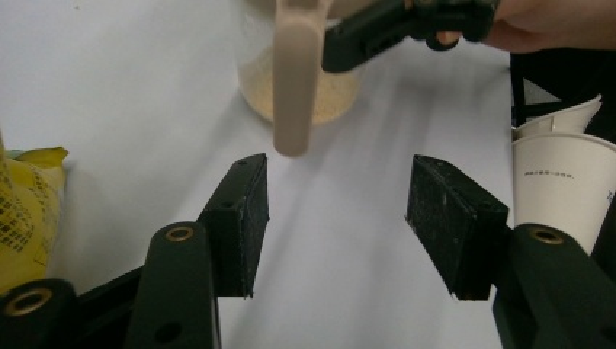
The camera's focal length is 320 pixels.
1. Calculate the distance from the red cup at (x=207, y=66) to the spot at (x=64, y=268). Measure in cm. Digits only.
not in the image
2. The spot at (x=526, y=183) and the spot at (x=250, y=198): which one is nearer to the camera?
spot at (x=250, y=198)
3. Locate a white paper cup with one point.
(x=558, y=181)
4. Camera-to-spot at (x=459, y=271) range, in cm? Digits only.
7.7
